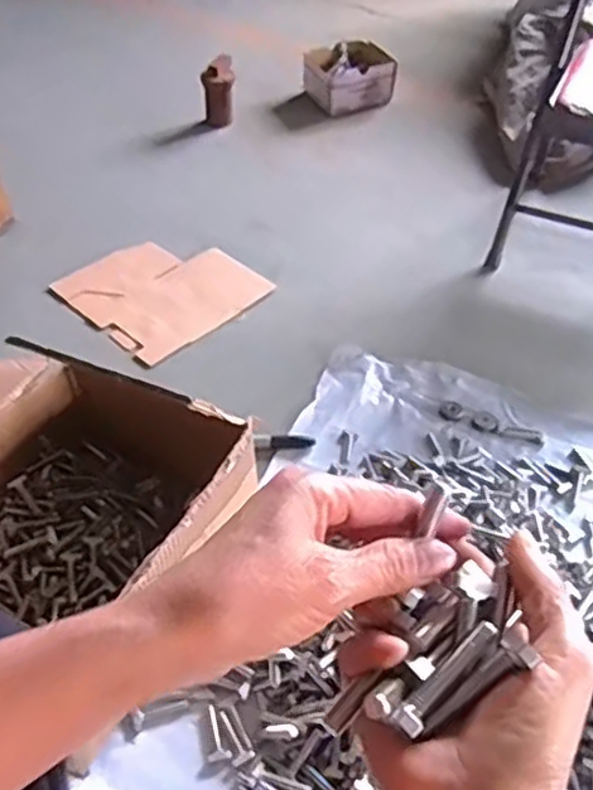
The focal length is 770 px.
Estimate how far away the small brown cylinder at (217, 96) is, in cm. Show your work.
Endpoints: (217, 55), (217, 129)
True size: about 15.1 cm
Size in pixels = 129 - 55 = 74 px
Distance = focal length * true size / size in pixels = 770 * 15.1 / 74 = 157.1 cm
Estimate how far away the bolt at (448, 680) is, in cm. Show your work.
Endpoints: (496, 631), (399, 731)
True size: about 5.1 cm
Size in pixels = sqrt((496 - 399)^2 + (731 - 631)^2) = 139 px
Distance = focal length * true size / size in pixels = 770 * 5.1 / 139 = 28.3 cm
